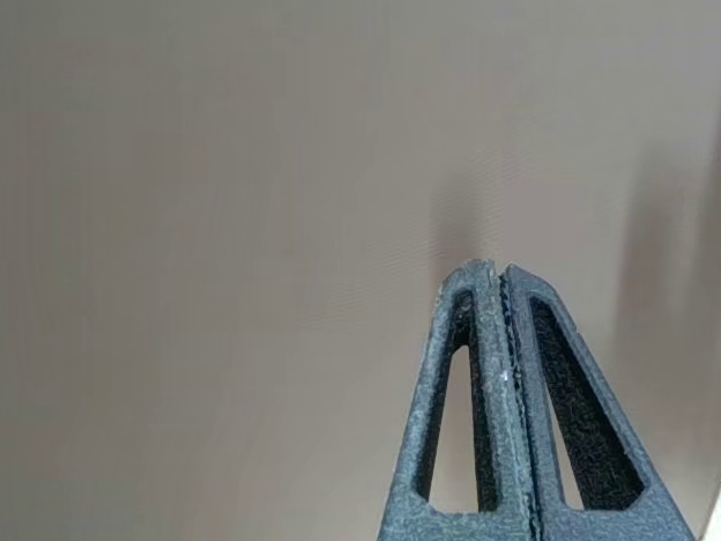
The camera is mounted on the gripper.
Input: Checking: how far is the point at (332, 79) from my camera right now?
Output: 39.0 cm.
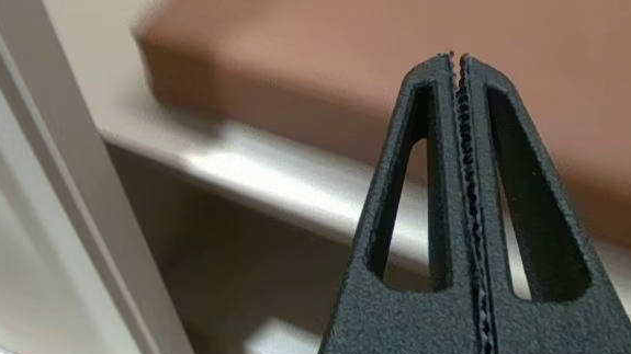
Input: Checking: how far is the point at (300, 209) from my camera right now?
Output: 61.2 cm.
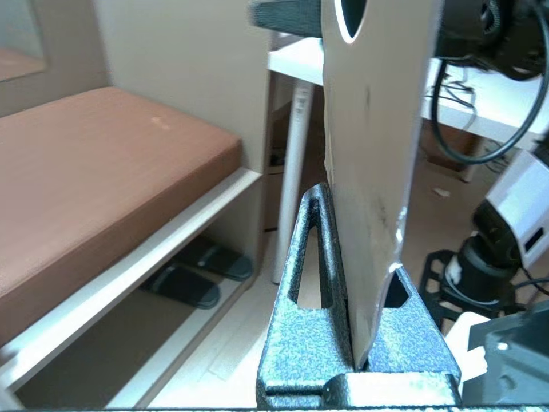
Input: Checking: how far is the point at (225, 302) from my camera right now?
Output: 108.5 cm.
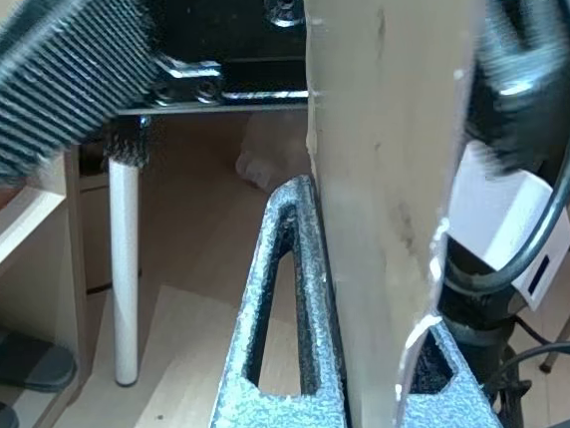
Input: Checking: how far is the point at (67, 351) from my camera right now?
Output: 108.7 cm.
